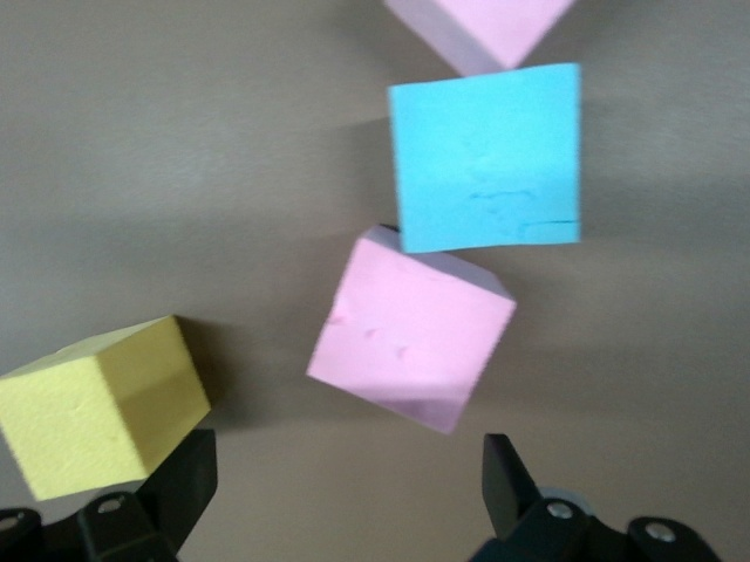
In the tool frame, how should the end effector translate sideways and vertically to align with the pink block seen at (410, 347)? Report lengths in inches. It's 0.9 in to the right and 1.5 in up.
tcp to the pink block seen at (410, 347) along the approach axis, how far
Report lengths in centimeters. The pink block seen at (410, 347): 1.3 cm.
